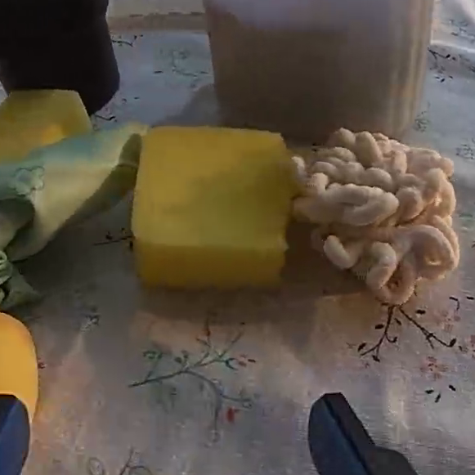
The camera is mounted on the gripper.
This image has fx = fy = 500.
Operator: Width across the sponge located at x=213, y=194, please.
Robot: I'd estimate 2.3 inches.
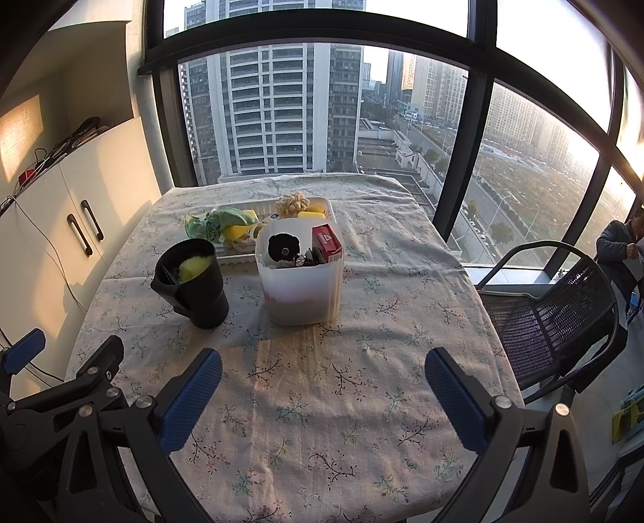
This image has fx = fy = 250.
Operator: Width across the white bin located at x=298, y=295, please.
Robot: I'd estimate 3.8 inches.
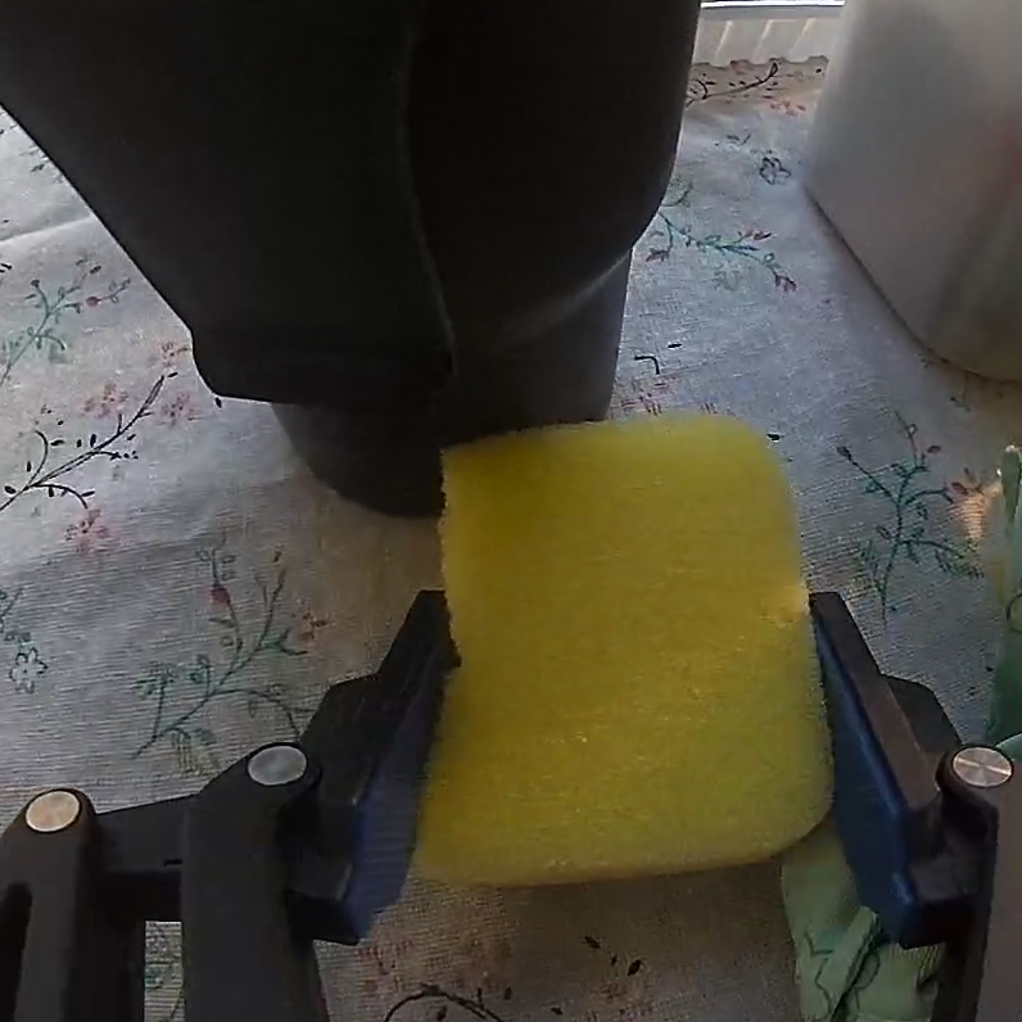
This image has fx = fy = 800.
Operator: Width across the yellow sponge located at x=634, y=706, please.
Robot: I'd estimate 1.9 inches.
